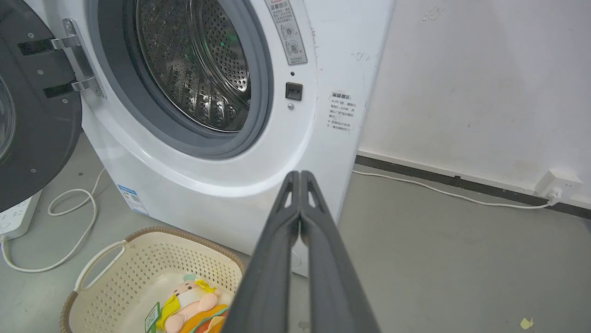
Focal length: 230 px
What is the direct line distance between the spot at pixel x=60, y=159 and the spot at pixel x=264, y=52? Measure in cm. Round it.
47

What is the direct line distance between the spot at pixel x=288, y=52 and the spot at pixel x=370, y=160? Measure in cm. Round it.
70

What is the direct line distance between the spot at pixel x=444, y=151 and the spot at pixel x=93, y=52? Measure in cm. Round it.
97

